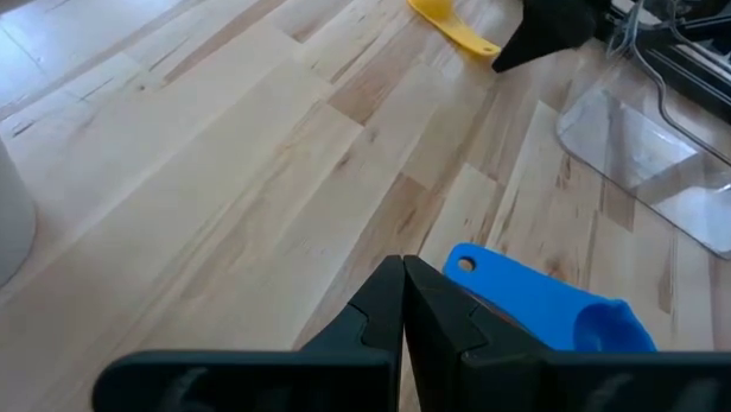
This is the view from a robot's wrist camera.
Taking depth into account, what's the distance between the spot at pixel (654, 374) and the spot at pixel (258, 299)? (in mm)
about 221 millimeters
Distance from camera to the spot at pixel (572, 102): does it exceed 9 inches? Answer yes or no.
yes
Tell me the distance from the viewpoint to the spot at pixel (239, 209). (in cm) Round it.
about 25 centimeters
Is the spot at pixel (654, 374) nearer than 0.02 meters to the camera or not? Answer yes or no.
no
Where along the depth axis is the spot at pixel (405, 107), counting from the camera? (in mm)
about 351 millimeters
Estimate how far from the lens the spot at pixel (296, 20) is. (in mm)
about 361 millimeters
